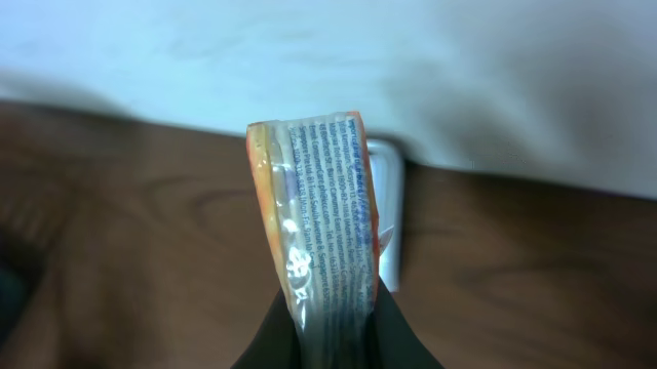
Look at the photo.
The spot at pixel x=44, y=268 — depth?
42.6 centimetres
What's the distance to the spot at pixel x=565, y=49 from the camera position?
17.8 centimetres
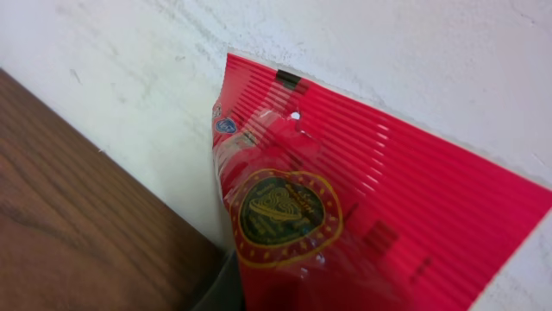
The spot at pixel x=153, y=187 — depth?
24.2 centimetres
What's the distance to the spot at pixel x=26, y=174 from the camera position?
19.4 centimetres
